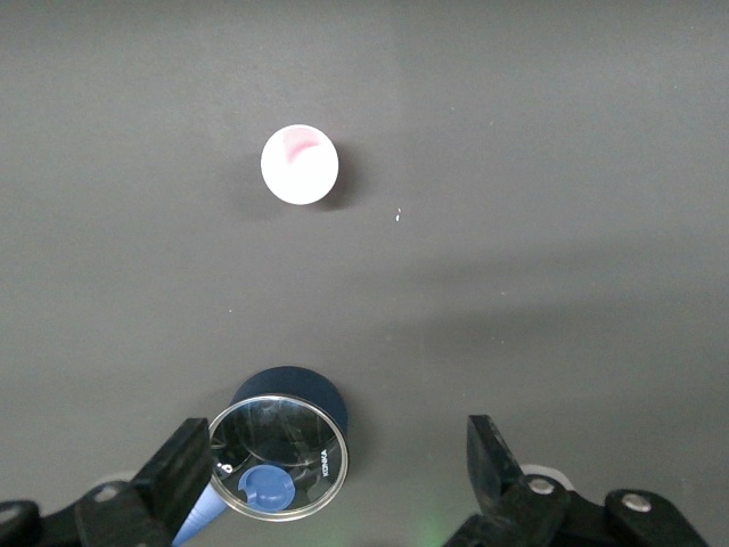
What lateral offset separates the cup from the gripper's fingertips, in cm? Positive means right.
=> -6.5
How far away along the pointing direction is the cup from the gripper fingertips, in cm?
=> 32.6
My camera shows the cup; should I move up or down in this frame to point straight at it?
=> up
